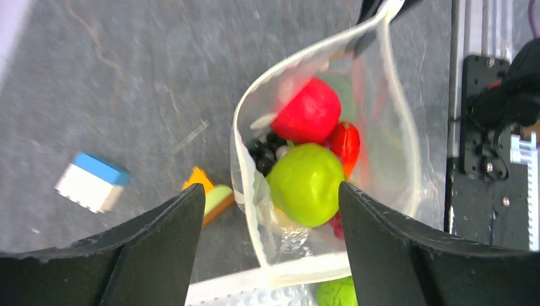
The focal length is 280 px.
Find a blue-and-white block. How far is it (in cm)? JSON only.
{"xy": [90, 184], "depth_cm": 36.8}
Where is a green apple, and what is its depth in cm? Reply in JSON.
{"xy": [306, 175], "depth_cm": 23.4}
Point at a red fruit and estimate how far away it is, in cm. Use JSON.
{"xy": [304, 122], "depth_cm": 28.3}
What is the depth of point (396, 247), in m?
0.08
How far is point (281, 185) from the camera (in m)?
0.24
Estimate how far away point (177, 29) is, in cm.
45.0
